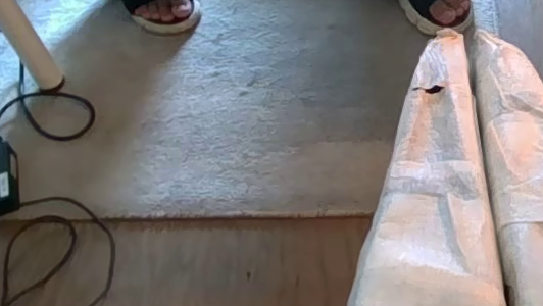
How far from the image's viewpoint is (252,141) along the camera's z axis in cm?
101.8

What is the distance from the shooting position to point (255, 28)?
3.836ft

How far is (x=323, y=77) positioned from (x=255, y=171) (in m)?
0.20

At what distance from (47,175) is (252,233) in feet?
1.08

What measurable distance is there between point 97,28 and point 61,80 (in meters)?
0.14

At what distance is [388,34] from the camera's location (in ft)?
3.63

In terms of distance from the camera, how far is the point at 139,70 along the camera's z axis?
3.786 feet

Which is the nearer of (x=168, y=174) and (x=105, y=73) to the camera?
(x=168, y=174)

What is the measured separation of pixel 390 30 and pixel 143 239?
511mm

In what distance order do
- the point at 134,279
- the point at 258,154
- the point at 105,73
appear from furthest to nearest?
the point at 105,73, the point at 258,154, the point at 134,279

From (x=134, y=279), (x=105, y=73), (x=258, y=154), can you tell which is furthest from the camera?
(x=105, y=73)

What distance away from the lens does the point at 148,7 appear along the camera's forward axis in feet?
3.91

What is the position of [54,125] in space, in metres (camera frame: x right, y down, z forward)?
(-0.324, -0.045, 1.109)

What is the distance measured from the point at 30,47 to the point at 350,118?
0.49 metres

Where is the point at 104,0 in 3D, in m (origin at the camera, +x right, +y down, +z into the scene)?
(-0.299, -0.282, 1.280)

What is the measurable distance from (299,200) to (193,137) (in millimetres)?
204

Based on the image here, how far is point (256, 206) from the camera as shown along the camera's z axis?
37.29 inches

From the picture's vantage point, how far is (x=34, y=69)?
3.639 feet

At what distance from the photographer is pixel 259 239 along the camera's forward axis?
3.006ft

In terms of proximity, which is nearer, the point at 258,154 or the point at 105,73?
the point at 258,154

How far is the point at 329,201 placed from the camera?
3.044ft

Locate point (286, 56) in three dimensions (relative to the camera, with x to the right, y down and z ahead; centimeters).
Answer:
(2.6, -16.1, 111.6)
